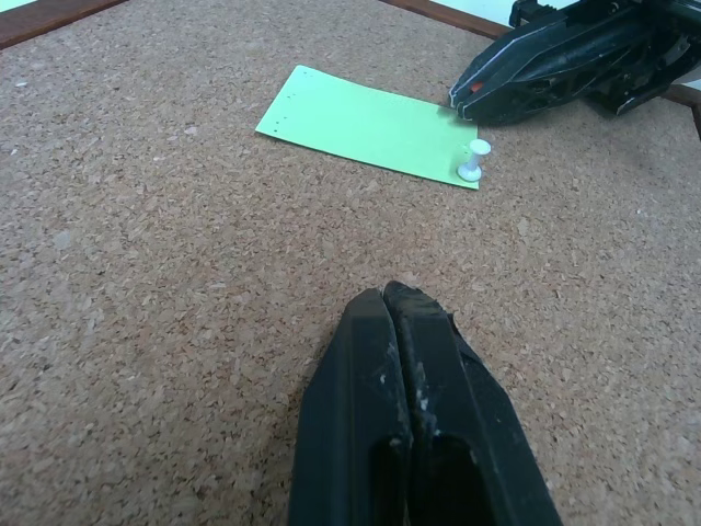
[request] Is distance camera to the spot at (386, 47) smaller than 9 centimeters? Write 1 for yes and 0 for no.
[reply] 0
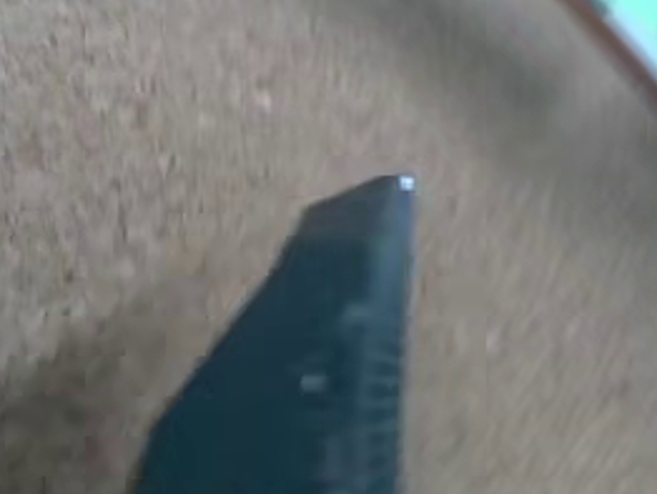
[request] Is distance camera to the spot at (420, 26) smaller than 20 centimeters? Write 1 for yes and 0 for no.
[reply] 0
